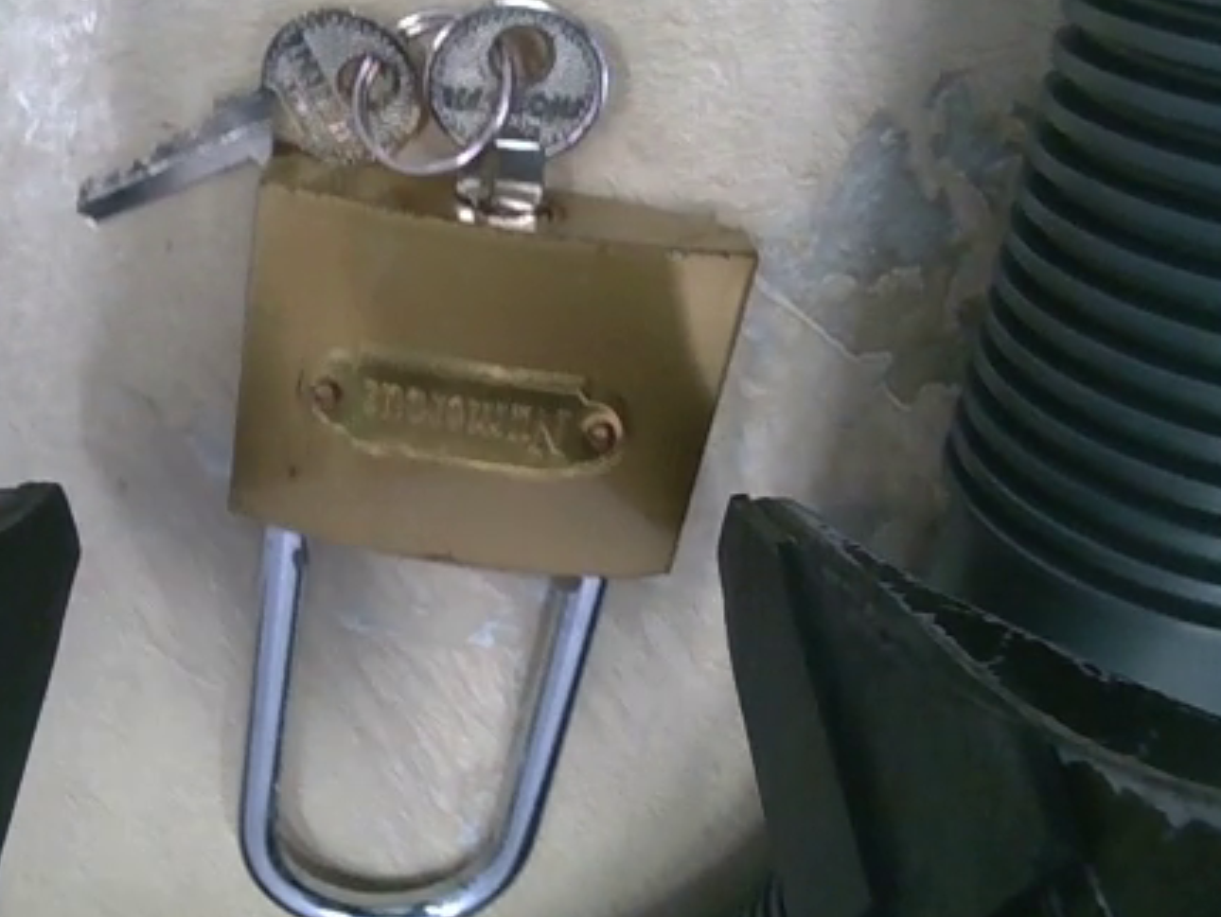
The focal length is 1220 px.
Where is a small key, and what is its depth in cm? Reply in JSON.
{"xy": [293, 112], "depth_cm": 14.5}
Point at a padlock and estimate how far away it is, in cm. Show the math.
Location: (495, 325)
Edge pixels: (267, 524), (672, 558)
Span in the image = sqrt((672 - 267)**2 + (558 - 524)**2) = 406 px
Physical span ~ 5.1 cm
Depth = focal length * physical span / span in the image = 1220 * 5.1 / 406 = 15.3 cm
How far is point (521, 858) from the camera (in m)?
0.191
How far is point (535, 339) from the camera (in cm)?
14.1
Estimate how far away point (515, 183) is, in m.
0.141
